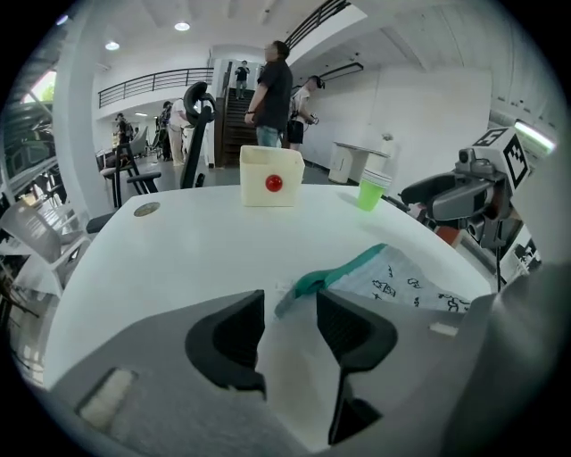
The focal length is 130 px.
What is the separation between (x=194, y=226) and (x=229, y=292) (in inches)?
5.16

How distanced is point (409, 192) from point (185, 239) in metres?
0.338

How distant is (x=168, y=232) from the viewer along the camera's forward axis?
165 millimetres

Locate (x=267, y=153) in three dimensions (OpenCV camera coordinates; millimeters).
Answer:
(-43, -153, 268)

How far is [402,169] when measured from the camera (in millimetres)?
1654

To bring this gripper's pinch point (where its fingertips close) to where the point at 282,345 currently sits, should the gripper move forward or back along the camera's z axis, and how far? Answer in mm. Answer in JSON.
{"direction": "back", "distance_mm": 26}

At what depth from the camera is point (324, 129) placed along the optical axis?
3095 mm

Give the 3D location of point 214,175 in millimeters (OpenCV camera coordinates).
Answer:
(-1181, -806, 1956)

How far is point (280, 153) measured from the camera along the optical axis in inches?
10.82

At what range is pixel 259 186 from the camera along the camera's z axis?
237mm

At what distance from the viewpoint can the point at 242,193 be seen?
24.7 cm

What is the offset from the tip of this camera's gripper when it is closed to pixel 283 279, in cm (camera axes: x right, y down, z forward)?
(-1.2, 0.7, 3.0)

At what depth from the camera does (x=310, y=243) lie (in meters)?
0.197

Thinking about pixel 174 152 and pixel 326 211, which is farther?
pixel 174 152

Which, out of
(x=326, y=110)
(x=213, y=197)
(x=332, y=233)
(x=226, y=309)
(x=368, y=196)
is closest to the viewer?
(x=226, y=309)

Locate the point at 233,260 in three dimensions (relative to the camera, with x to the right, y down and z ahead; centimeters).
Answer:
(-6.4, 4.2, 15.1)

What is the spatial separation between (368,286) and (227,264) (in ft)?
0.524

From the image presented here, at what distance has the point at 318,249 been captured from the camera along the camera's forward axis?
0.188 meters

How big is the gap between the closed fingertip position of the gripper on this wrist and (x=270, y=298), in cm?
3.1

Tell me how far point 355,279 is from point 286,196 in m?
0.193

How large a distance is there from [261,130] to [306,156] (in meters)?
3.359

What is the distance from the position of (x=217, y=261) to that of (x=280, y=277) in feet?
0.250

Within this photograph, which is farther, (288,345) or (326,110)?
(326,110)

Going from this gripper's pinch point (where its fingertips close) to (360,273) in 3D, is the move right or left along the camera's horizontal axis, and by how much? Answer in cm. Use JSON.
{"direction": "right", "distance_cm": 7.6}

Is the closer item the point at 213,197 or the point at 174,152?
the point at 213,197

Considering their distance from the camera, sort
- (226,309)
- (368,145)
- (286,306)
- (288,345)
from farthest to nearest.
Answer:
(368,145) → (286,306) → (288,345) → (226,309)

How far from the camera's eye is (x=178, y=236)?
163 mm
